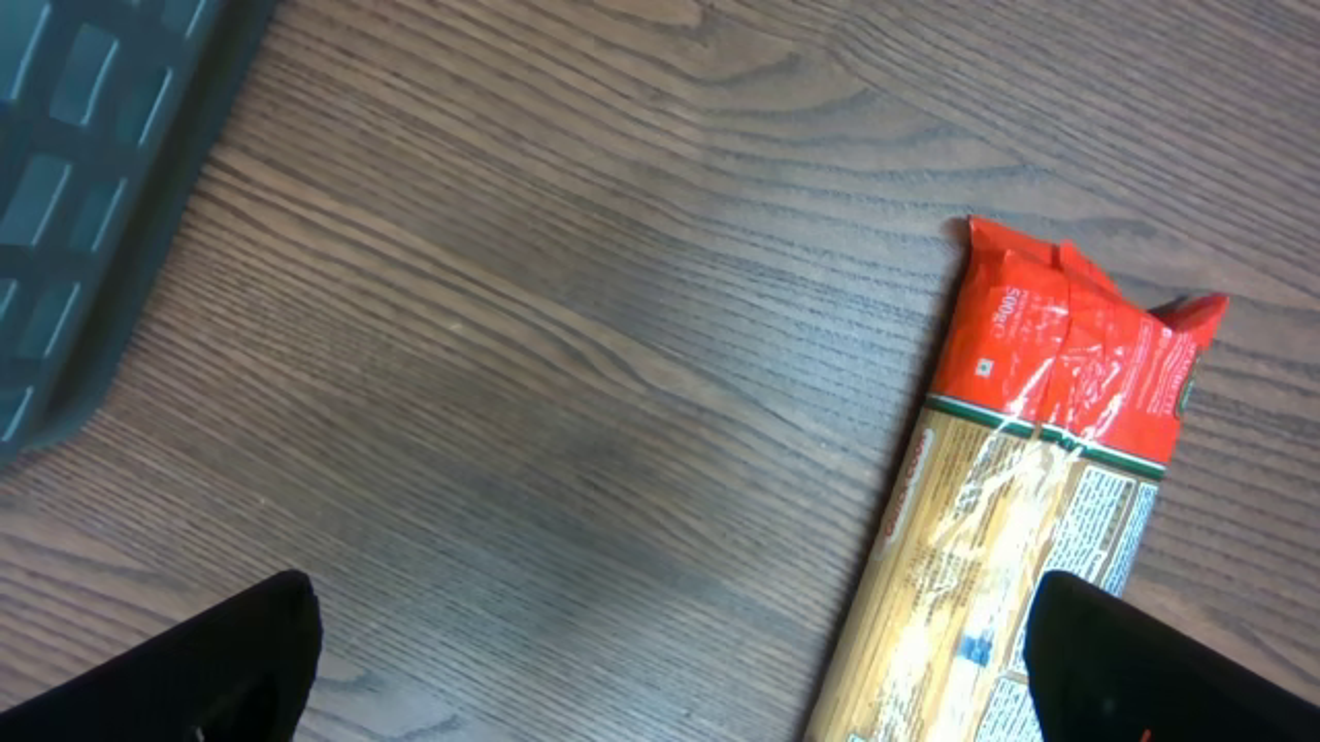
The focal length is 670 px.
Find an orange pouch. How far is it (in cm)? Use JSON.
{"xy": [1052, 415], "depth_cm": 22.1}
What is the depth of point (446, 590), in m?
0.259
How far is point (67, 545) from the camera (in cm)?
26.0
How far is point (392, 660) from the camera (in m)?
0.260
